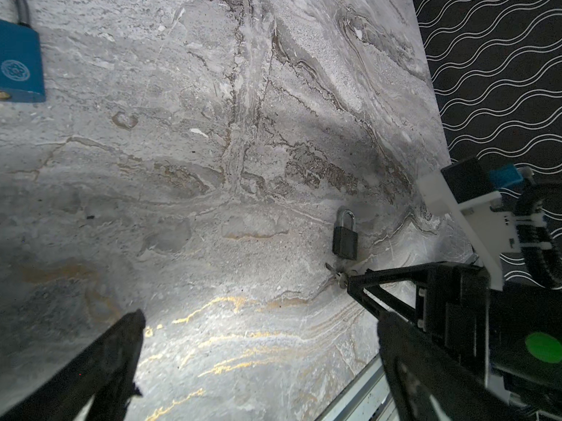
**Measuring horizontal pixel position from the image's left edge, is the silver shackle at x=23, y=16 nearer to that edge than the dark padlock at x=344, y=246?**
yes

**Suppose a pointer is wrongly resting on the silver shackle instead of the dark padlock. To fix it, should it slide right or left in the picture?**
right

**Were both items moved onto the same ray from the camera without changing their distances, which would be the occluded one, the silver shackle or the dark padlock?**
the dark padlock

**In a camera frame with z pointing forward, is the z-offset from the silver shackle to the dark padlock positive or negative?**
positive

